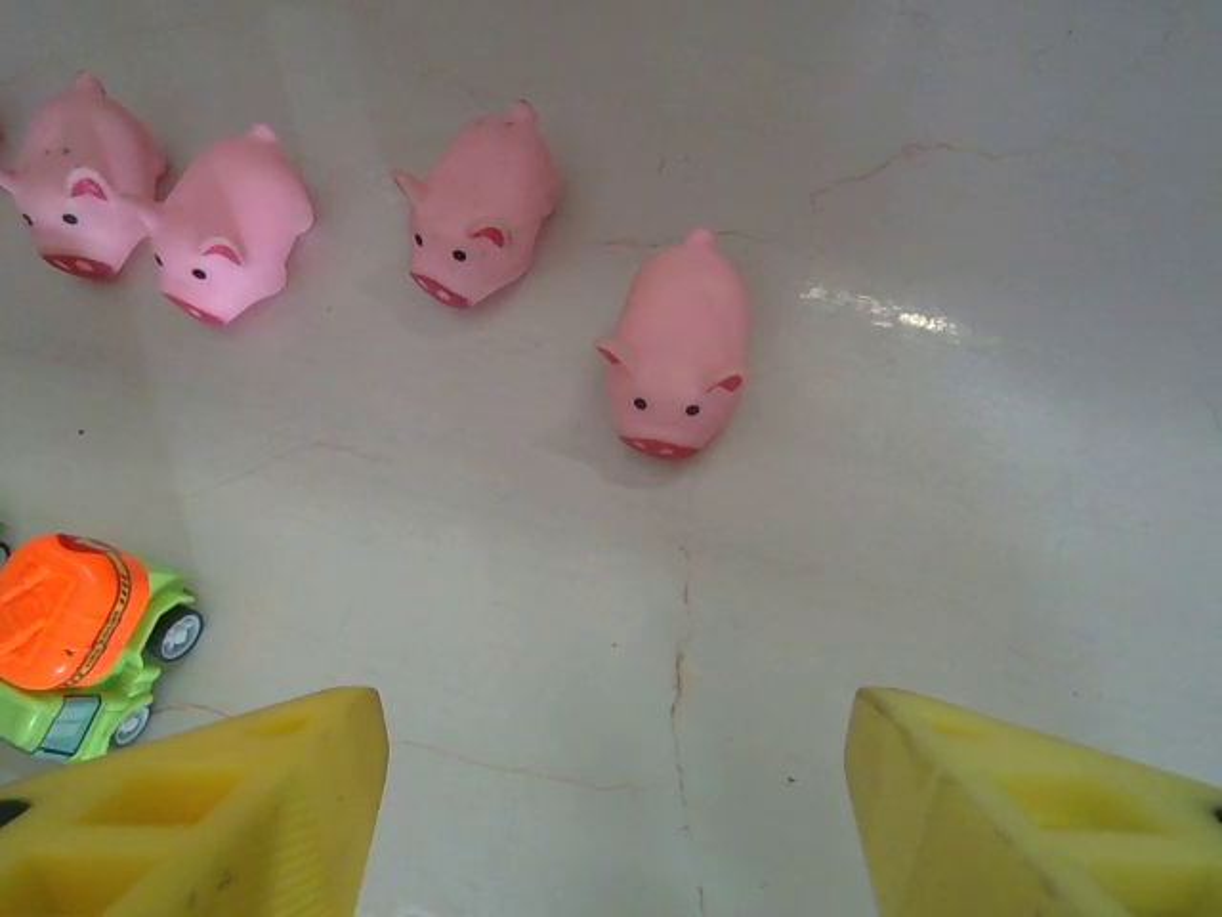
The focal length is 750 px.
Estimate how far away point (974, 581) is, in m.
0.17
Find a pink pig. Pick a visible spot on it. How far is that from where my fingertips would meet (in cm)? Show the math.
Where the fingertips would meet: pixel (618, 727), depth ≈ 9.4 cm
Pink pig: pixel (489, 191), depth ≈ 17.4 cm
Forward = object depth - fingertip depth = 17.4 - 9.4 = 8.0 cm
Right of the fingertips ≈ -2.9 cm
Down from the fingertips ≈ -9.5 cm
Total distance = √(forward² + right² + down²) = √(8.0² + (-2.9)² + (-9.5)²) = 12.8 cm
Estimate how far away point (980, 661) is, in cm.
16.1
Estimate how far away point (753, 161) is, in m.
0.20
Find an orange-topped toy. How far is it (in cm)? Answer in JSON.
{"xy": [96, 616], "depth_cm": 15.0}
